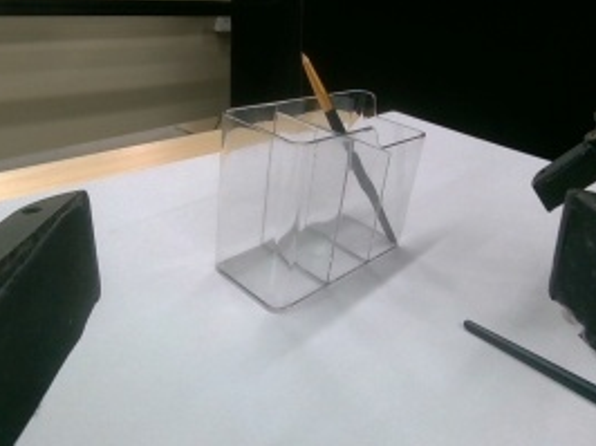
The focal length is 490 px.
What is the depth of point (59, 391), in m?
0.208
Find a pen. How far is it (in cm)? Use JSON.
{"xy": [323, 97], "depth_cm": 31.3}
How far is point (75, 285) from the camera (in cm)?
8.7
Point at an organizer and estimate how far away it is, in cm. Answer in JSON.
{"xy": [317, 182], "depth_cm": 24.9}
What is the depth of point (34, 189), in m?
0.417
